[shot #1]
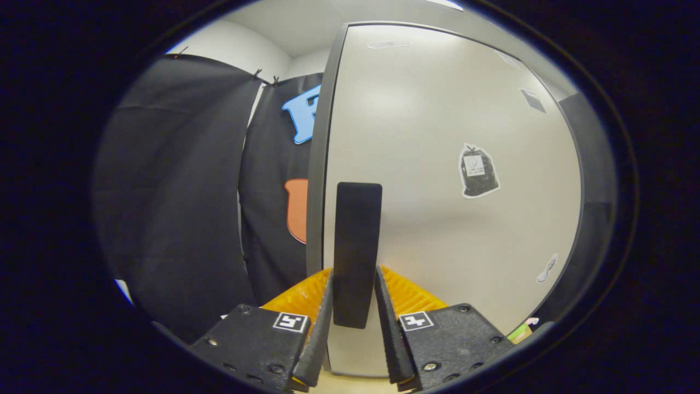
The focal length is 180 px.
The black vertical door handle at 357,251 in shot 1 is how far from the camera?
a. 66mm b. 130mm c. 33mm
b

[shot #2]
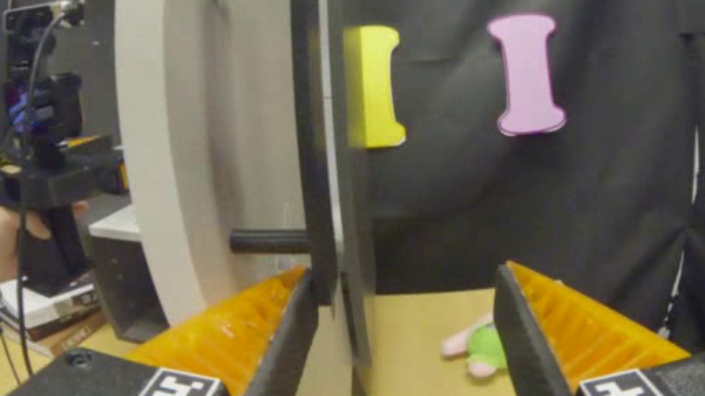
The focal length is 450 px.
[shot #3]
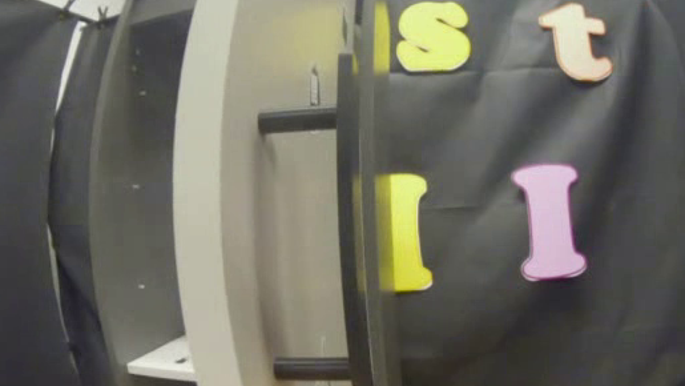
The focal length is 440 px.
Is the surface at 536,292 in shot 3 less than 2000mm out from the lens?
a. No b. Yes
b

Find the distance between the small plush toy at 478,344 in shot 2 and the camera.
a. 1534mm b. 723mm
b

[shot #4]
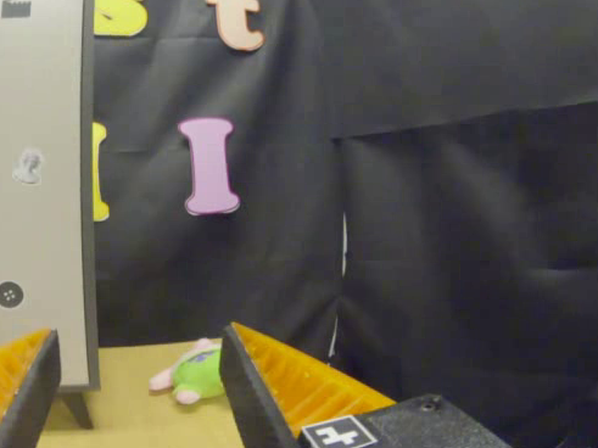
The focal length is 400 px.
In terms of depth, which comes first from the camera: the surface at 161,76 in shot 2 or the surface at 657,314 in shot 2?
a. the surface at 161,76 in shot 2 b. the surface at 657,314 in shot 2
a

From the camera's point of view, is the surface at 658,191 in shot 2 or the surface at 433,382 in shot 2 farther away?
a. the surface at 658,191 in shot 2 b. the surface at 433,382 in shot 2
a

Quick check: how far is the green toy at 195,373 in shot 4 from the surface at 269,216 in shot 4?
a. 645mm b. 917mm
a

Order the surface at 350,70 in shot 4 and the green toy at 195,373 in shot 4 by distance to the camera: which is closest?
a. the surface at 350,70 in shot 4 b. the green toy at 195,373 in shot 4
b

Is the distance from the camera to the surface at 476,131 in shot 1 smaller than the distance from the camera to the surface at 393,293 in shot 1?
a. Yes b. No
b

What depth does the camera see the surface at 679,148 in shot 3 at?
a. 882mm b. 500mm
a

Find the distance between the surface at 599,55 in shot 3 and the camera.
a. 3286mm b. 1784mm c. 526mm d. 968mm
d

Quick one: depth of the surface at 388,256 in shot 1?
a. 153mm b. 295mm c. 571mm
a

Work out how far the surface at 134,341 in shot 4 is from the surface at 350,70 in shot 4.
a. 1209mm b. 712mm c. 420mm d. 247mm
a

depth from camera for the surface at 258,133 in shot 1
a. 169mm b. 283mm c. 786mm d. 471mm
c

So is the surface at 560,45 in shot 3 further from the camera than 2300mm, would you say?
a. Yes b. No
b

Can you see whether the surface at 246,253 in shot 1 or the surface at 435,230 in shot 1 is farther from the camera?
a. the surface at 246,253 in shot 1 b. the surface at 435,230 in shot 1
a

